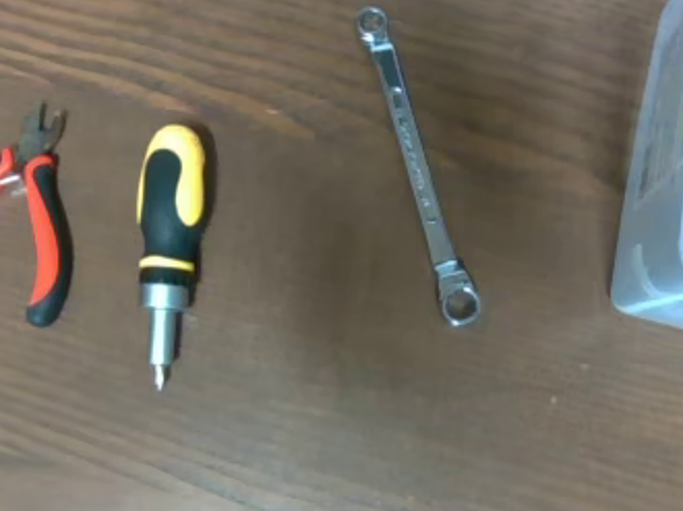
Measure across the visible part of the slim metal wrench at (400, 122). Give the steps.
Physical span: about 16.6 cm
Edge pixels: (363, 8), (466, 323)
Span in the image = sqrt((466 - 363)^2 + (323 - 8)^2) = 331 px
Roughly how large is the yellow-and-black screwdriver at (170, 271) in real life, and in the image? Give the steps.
Physical span: about 10.9 cm
Edge pixels: (170, 127), (170, 367)
Span in the image = 367 - 127 = 240 px
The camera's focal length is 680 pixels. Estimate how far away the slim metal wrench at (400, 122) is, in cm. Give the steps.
Distance from the camera = focal length * physical span / span in the image = 680 * 16.6 / 331 = 34.1 cm
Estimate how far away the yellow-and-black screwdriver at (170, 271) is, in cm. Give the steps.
Distance from the camera = focal length * physical span / span in the image = 680 * 10.9 / 240 = 30.9 cm
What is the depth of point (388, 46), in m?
0.329
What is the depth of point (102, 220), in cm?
32.7
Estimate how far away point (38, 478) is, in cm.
31.0
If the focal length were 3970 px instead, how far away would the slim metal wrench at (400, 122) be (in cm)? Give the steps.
Distance from the camera = focal length * physical span / span in the image = 3970 * 16.6 / 331 = 199.1 cm
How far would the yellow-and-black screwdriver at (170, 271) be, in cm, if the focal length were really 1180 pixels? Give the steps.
Distance from the camera = focal length * physical span / span in the image = 1180 * 10.9 / 240 = 53.6 cm
